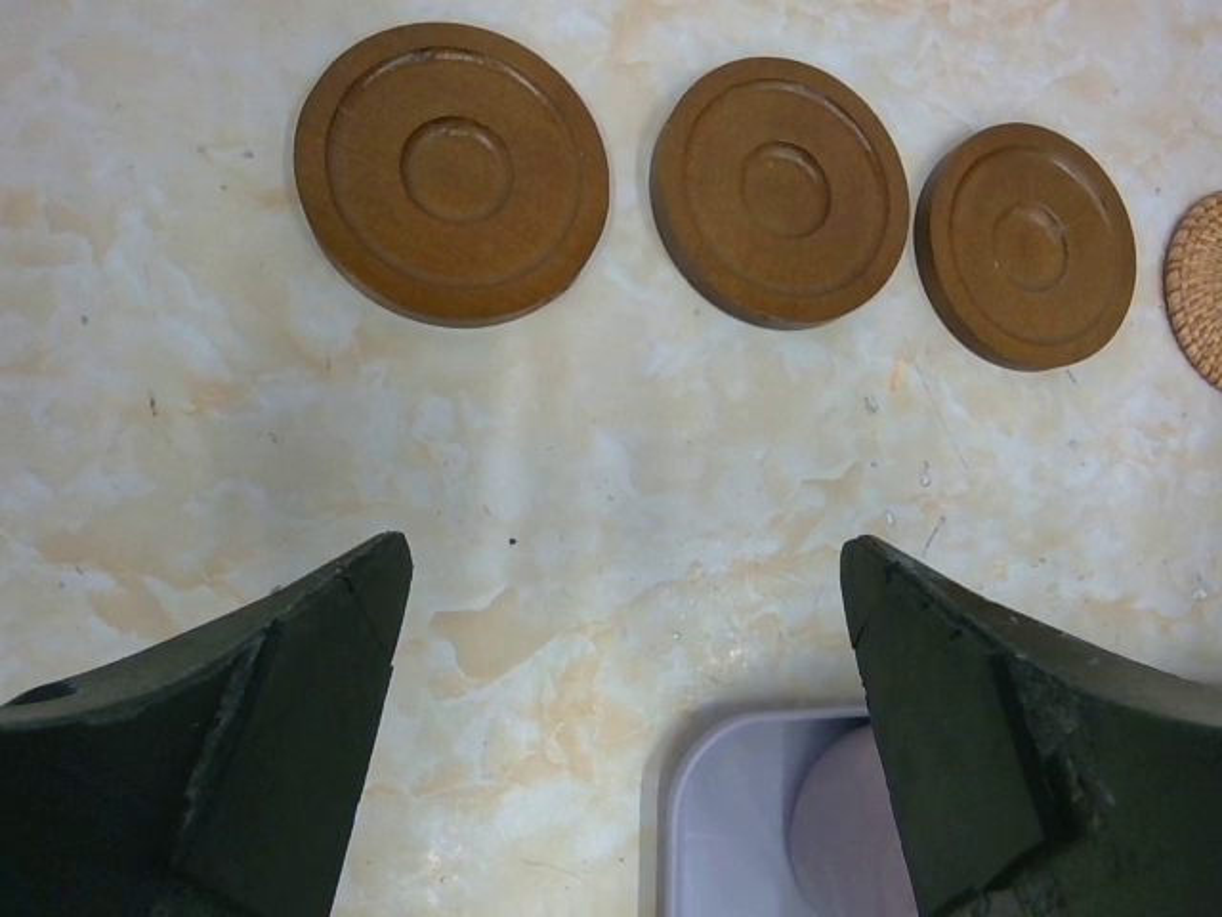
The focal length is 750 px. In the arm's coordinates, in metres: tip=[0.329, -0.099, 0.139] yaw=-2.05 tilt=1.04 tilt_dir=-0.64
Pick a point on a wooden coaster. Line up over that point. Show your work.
Wooden coaster: pixel (451, 157)
Where the gripper would land: (543, 563)
Offset right in the image ~ -0.038 m
Offset up in the image ~ 0.144 m
Image right, in the arm's axes = (cos(yaw), sin(yaw)) = (cos(-2.05), sin(-2.05)) = (-0.461, -0.887)
Image up, in the arm's axes = (-sin(yaw), cos(yaw)) = (0.887, -0.461)
Move = offset right * image right + offset up * image up = -0.038 * (-0.461, -0.887) + 0.144 * (0.887, -0.461) = (0.145, -0.033) m
Target = tip + move = (0.329, -0.099) + (0.145, -0.033) = (0.474, -0.132) m
Length of the move = sqrt(0.145**2 + (-0.033)**2) = 0.149 m
Lined up already (within 0.02 m)? 0.149 >= 0.02, so no
